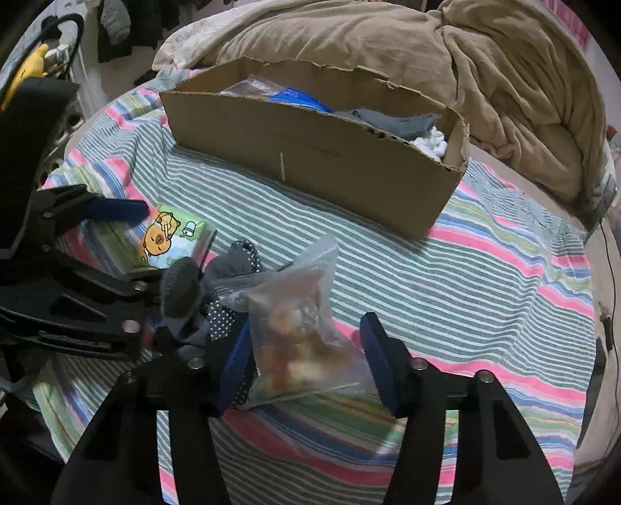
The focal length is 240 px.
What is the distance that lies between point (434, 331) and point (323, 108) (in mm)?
200

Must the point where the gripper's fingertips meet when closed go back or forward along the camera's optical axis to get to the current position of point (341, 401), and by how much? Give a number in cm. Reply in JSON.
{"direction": "back", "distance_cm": 2.6}

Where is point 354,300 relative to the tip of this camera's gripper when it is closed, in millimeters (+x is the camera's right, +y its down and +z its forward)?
(26, -10, 6)

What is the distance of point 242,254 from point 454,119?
0.693ft

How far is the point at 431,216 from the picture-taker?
13.1 cm

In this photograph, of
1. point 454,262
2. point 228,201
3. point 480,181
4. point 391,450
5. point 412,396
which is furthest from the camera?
point 480,181

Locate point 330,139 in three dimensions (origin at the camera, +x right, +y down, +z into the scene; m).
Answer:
(0.014, -0.065, 0.124)

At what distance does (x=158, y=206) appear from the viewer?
142 millimetres

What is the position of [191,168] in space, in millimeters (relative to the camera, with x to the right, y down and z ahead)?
(-100, -75, 181)

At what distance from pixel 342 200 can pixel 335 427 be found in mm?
139

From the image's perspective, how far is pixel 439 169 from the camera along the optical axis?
0.340ft

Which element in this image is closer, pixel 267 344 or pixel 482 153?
pixel 267 344

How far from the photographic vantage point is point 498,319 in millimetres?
118

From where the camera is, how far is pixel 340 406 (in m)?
0.102

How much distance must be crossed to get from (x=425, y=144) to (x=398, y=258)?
91mm

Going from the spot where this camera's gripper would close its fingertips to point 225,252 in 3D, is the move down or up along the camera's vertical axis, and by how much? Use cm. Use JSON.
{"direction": "up", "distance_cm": 3.8}

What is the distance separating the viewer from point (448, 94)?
288mm

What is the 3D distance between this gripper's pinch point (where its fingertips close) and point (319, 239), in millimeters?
52

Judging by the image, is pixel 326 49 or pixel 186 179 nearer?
pixel 186 179

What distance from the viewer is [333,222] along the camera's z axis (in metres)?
0.159

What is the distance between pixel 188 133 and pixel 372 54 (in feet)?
1.201

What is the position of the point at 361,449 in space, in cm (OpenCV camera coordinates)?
(2.7, 9.6, 8.7)

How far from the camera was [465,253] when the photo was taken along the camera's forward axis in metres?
0.145

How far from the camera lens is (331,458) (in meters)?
0.085

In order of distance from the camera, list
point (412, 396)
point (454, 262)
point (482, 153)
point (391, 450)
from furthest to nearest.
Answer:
point (482, 153)
point (454, 262)
point (391, 450)
point (412, 396)

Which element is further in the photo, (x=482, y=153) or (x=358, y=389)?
(x=482, y=153)

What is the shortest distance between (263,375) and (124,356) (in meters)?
0.066
